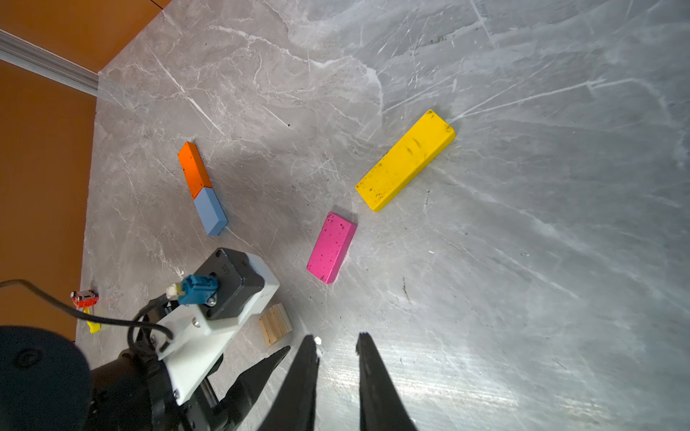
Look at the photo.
quick check: the wood block @ (274, 322) left or right of the tool tip
Answer: Left.
Vertical offset of the yellow block @ (429, 135) w.r.t. gripper axis, tool frame.
Answer: Up by 5.0 centimetres.
Should the end effector go left or right so it's aligned with the orange block @ (190, 159)?
Answer: Left.
In the direction the gripper is pointing, how far off is the yellow block @ (429, 135)?
Answer: About 14.4 centimetres.
How far are the fingers' ends from the pink block @ (339, 229)?
Answer: About 14.2 centimetres.
distance from fingertips to the light blue block @ (214, 220)?
Answer: About 28.4 centimetres.
